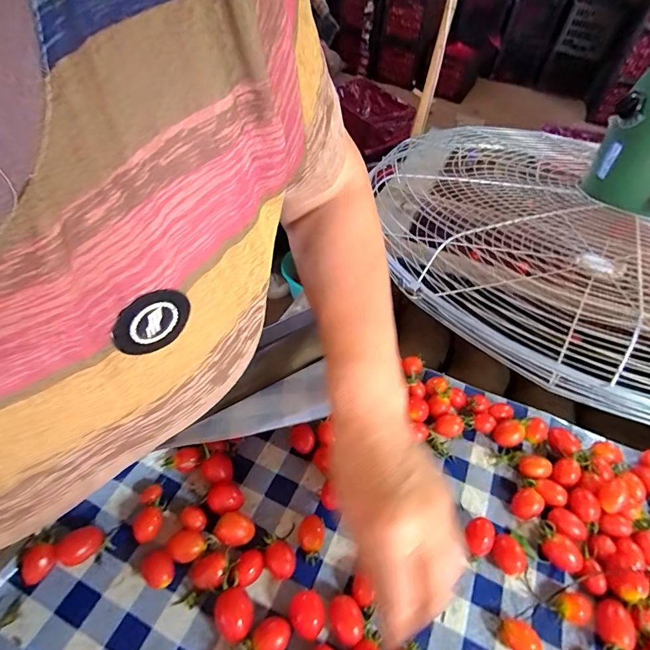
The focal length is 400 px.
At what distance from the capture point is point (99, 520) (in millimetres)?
349

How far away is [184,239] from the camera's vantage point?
18.8 centimetres

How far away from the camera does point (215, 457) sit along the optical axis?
0.376 meters

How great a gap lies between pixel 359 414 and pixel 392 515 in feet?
0.218

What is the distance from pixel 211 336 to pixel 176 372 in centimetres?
2.6

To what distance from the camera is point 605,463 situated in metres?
0.411

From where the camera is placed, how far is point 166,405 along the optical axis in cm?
21.7

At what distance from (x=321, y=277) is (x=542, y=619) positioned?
1.103ft

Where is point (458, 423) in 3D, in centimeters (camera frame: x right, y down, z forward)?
(14.2, 10.4, 42.3)

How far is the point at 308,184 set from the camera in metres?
0.282

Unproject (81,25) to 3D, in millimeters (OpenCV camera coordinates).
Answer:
(-86, -106, 141)

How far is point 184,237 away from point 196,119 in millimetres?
51

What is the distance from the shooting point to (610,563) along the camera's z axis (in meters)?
0.341

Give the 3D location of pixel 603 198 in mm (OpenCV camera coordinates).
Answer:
(381, -173, 546)

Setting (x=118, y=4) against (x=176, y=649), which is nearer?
(x=118, y=4)

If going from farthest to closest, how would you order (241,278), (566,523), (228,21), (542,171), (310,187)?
1. (542,171)
2. (566,523)
3. (310,187)
4. (241,278)
5. (228,21)

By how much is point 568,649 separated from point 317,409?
10.80 inches

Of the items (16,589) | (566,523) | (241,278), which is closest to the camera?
(241,278)

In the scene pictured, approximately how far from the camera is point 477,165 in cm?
93.6

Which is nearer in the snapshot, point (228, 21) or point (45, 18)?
point (45, 18)

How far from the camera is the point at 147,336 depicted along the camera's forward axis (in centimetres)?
19.1

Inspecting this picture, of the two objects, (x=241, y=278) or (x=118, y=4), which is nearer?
(x=118, y=4)

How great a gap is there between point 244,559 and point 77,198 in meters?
0.296
